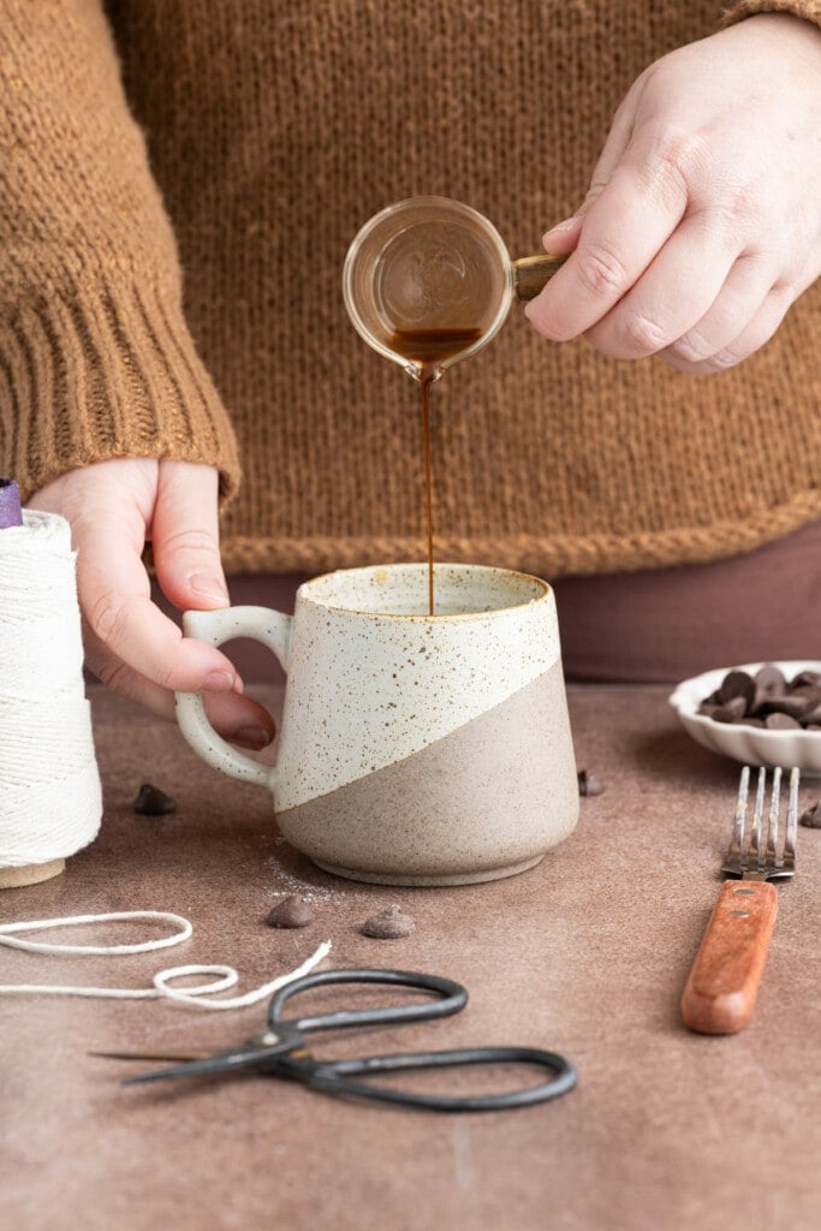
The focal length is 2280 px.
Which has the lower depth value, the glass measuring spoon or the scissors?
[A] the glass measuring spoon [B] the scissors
[B]
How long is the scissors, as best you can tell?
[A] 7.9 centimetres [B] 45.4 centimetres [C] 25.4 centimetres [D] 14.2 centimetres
[D]
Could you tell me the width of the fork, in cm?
2.0 centimetres
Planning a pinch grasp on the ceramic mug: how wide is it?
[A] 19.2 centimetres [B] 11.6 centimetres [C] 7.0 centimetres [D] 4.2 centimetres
[B]
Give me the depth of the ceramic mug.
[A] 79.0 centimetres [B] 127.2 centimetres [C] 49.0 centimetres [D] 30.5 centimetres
[A]
